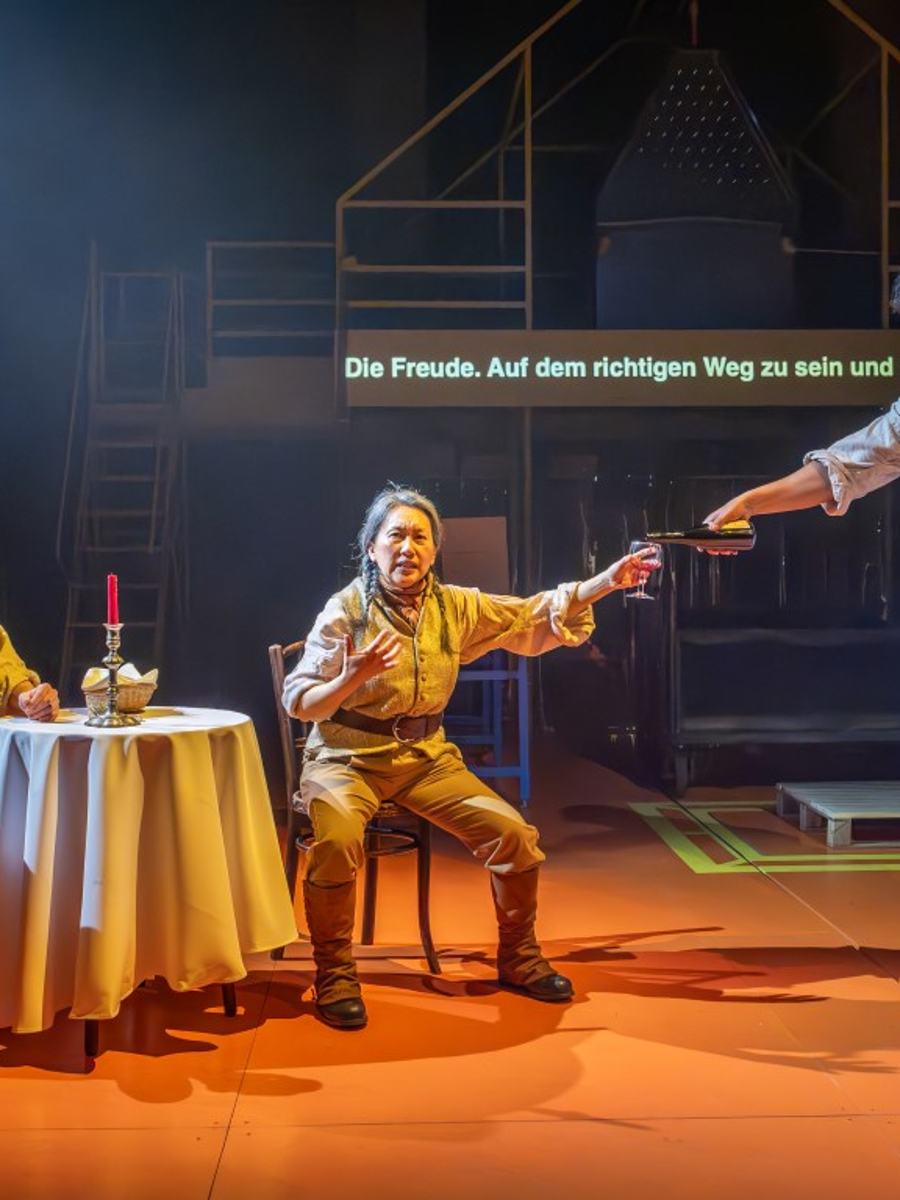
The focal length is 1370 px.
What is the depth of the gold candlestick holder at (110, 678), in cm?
299.8
